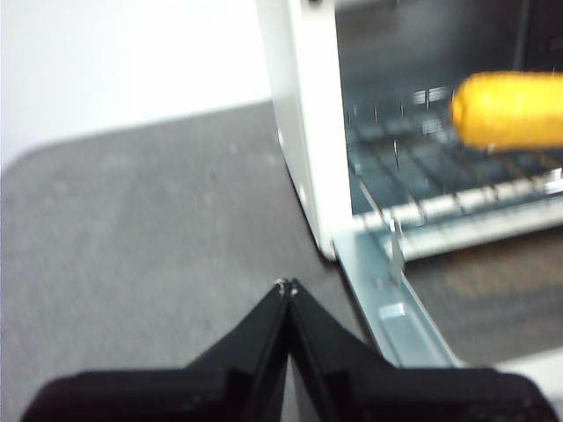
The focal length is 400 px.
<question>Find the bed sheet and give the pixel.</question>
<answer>bed sheet not visible</answer>
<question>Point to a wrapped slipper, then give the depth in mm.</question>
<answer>not in the image</answer>
